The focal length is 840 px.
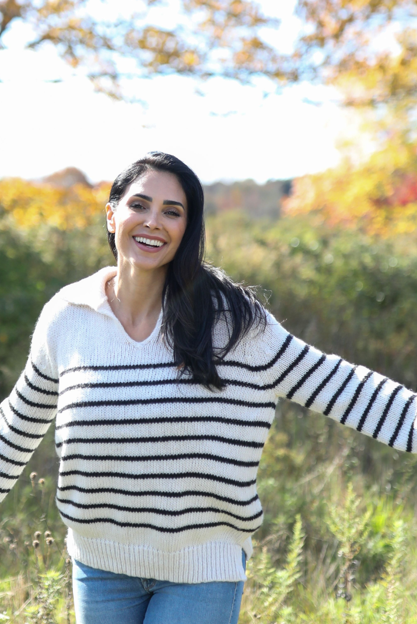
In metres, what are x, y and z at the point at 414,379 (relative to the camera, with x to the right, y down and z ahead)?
(1.83, 0.60, 7.43)

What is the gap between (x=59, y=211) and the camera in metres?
10.4

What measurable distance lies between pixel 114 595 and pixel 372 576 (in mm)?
2205

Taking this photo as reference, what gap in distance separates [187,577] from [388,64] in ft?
26.4

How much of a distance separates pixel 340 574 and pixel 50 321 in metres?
2.02

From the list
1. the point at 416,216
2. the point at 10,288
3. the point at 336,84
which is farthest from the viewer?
the point at 416,216

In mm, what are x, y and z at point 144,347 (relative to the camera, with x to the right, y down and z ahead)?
(-170, 95, 2208)

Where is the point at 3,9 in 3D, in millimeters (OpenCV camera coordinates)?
(-2005, -2944, 8461)

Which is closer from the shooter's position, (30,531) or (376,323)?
(30,531)

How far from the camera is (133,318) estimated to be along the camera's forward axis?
2321 mm

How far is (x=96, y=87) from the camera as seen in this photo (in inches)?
340

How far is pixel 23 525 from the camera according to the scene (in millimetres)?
4076

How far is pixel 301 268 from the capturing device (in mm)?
8670

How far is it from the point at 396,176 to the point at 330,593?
10510 mm

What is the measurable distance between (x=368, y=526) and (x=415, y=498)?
0.62m

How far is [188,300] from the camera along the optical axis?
226 centimetres

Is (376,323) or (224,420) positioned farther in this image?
(376,323)

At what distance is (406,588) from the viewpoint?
3659 millimetres

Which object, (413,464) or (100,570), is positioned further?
(413,464)

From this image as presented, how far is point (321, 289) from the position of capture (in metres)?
8.20

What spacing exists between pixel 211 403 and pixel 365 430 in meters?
0.45

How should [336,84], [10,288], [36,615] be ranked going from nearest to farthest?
[36,615] → [10,288] → [336,84]

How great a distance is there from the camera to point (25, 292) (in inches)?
286
